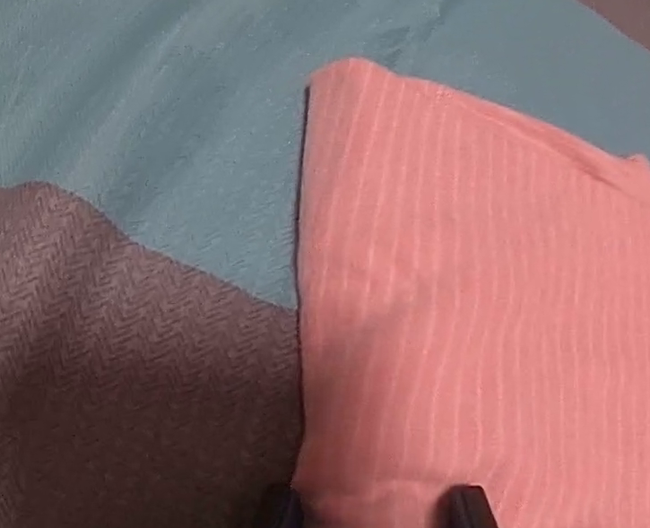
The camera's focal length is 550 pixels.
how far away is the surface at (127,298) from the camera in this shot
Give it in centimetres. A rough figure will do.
13 cm
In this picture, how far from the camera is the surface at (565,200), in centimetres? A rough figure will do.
17 cm
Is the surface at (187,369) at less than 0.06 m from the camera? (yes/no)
No
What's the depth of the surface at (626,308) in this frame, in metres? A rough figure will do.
0.16 m
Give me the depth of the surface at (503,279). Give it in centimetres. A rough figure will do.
15 cm
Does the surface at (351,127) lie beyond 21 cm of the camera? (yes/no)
No
